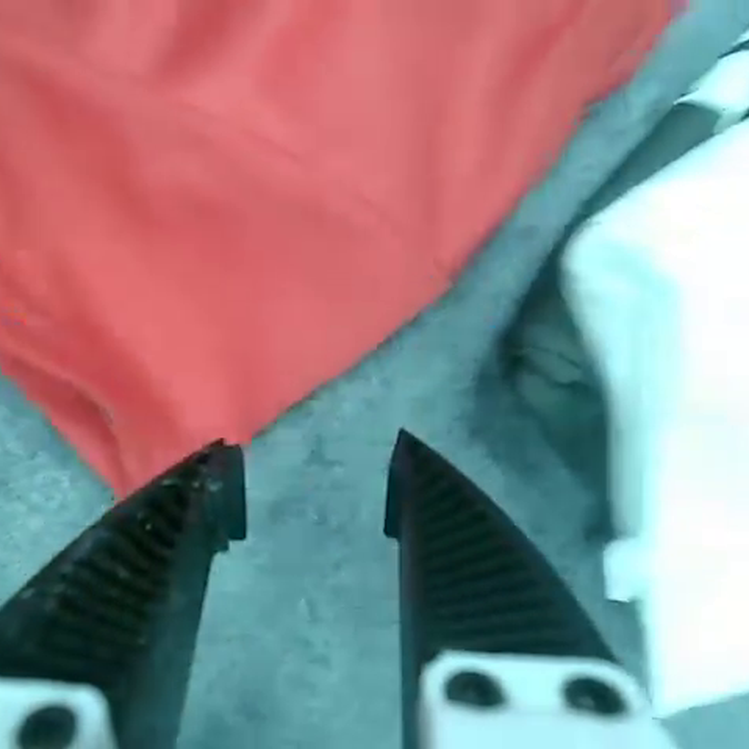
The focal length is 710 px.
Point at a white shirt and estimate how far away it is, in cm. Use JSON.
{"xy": [709, 377], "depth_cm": 18.0}
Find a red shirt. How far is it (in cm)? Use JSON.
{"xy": [210, 205], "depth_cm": 17.9}
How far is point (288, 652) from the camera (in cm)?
20.9
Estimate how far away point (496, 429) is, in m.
0.223
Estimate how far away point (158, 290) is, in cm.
17.9
